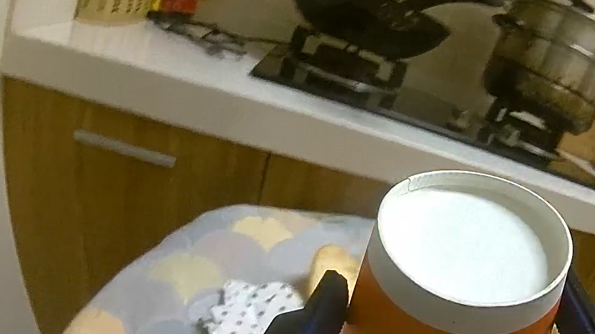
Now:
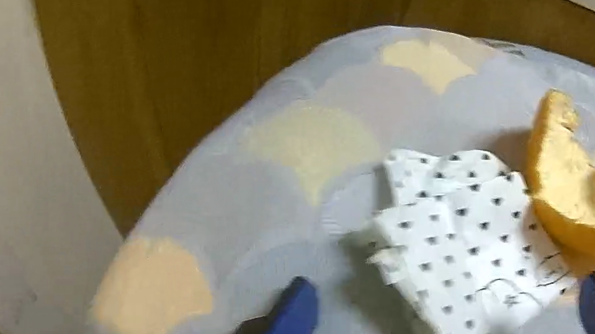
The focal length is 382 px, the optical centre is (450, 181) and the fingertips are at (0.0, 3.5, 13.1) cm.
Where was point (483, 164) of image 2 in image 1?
[280, 290]
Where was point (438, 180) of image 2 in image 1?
[252, 298]
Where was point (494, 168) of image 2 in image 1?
[286, 293]
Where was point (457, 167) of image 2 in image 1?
[264, 291]
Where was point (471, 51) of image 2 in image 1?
[295, 223]
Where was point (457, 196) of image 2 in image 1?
[259, 305]
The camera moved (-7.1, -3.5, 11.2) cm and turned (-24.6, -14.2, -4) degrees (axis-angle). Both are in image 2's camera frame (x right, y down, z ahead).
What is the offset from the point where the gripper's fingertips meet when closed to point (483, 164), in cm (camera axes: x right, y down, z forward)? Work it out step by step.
Same point in image 1: (280, 290)
Lens distortion: too large to triangulate
Estimated depth ≈ 16.4 cm
Right of the camera = (x - centre x) × depth / focal length = (483 - 450) × 16.4 / 382 = 1.4 cm
Down from the camera = (y - centre y) × depth / focal length = (164 - 181) × 16.4 / 382 = -0.7 cm
Offset = (right, down, depth) - fingertips = (1.4, -0.7, 16.4) - (0.0, 3.5, 13.1) = (1.4, -4.2, 3.3) cm
If I closed now, would that point be between the fingertips? no
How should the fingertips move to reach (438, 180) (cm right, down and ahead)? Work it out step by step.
Same point in image 1: (252, 298)
Lens distortion: too large to triangulate
Estimated depth ≈ 15.6 cm
Right of the camera = (x - centre x) × depth / focal length = (438 - 450) × 15.6 / 382 = -0.5 cm
Down from the camera = (y - centre y) × depth / focal length = (180 - 181) × 15.6 / 382 = 0.0 cm
Offset = (right, down, depth) - fingertips = (-0.5, 0.0, 15.6) - (0.0, 3.5, 13.1) = (-0.5, -3.5, 2.5) cm
If I closed now, would that point be between the fingertips? no
